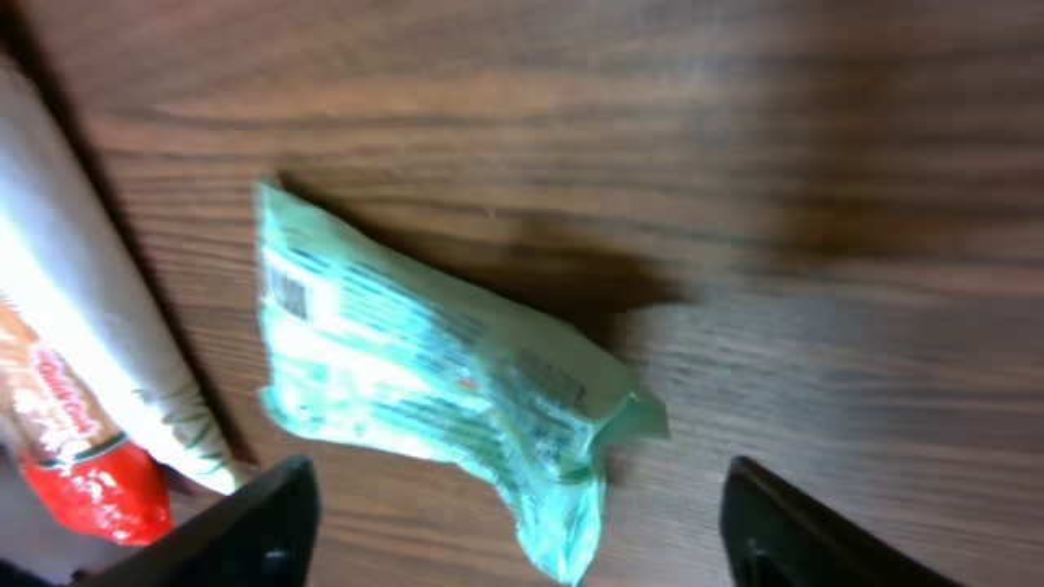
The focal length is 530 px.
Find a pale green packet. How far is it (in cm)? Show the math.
Position in the image: (429, 372)
Opposite edges: (264, 286), (603, 475)
Apparent size = sqrt((603 - 264)^2 + (475 - 286)^2) = 388 px
Actual size: about 10.2 cm
Depth = focal length * actual size / apparent size = 530 * 10.2 / 388 = 13.9 cm
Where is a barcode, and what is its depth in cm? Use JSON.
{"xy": [291, 294], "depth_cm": 14.1}
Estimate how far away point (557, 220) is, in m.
0.130
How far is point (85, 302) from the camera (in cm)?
18.4
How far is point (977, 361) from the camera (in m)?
0.108
